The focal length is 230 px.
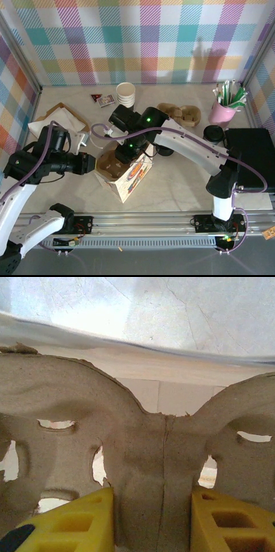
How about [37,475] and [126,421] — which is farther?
[37,475]

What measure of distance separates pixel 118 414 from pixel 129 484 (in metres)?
0.026

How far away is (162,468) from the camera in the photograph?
0.265ft

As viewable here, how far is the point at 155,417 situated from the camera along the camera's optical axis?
0.078 m

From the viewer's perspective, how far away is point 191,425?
7.7cm

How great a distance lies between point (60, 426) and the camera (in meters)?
0.116

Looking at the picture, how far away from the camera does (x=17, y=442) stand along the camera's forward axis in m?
0.120

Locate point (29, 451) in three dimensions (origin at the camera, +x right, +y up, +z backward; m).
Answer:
(-0.057, -0.020, -0.122)

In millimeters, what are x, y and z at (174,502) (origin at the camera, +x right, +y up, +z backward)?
(13, -31, -79)

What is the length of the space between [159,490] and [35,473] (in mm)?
78

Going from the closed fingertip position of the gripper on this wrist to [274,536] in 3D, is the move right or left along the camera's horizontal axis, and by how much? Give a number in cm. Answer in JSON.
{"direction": "right", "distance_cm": 2.9}

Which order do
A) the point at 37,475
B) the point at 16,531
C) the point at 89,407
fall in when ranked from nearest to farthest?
1. the point at 16,531
2. the point at 89,407
3. the point at 37,475

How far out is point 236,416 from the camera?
76mm

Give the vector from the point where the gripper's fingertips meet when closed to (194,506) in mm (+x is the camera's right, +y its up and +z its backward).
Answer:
(13, 6, 21)

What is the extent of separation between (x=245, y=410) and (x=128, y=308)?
27.4 centimetres

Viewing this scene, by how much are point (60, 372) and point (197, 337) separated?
25.2 centimetres

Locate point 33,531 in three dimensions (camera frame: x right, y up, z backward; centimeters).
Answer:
(-2.8, -3.2, -6.2)

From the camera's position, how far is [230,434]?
102mm

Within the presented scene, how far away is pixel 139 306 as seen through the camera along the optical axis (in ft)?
0.986

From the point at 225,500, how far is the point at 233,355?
24.8cm

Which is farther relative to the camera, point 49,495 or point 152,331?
point 152,331

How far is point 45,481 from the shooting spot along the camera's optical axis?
0.410ft

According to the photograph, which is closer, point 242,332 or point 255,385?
point 255,385

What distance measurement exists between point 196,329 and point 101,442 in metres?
0.234

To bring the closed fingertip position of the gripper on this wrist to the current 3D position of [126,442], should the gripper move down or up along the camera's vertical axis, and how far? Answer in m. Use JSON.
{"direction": "up", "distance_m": 0.025}

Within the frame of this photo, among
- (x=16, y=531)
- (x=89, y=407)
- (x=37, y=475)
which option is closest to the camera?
(x=16, y=531)

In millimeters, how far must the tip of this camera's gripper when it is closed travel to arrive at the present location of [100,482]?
38
